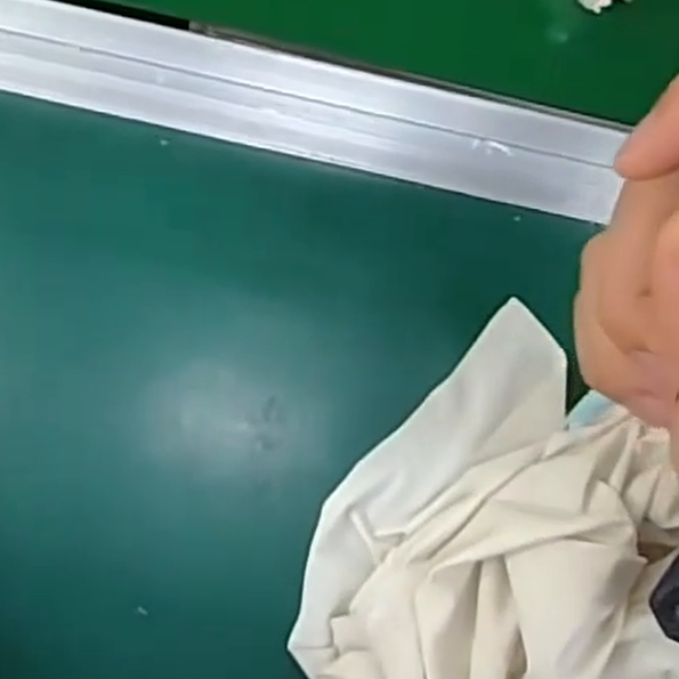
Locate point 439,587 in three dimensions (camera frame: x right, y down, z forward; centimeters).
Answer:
(3.8, 9.5, 34.3)

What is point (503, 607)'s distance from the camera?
343mm

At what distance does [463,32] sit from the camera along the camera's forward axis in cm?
50.5

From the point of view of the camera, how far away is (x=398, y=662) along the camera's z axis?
13.29 inches

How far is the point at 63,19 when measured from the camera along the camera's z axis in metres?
0.404

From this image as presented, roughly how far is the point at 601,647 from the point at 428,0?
345mm

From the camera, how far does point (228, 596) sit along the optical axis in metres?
0.469

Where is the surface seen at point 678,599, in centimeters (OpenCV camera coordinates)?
(11.0, 8.5, 29.0)

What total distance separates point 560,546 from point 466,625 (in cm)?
4.8

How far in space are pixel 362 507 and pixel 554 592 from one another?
3.57 inches

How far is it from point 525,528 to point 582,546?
0.023m

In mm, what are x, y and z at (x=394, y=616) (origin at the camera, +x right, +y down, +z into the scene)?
(21, 108, 347)

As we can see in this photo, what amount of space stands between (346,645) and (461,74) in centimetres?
31.1

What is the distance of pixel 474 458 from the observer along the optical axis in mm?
387

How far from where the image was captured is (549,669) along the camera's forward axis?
1.056 feet

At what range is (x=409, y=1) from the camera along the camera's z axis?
0.507 m

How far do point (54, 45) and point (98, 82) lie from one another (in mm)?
23

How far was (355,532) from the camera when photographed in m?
0.383
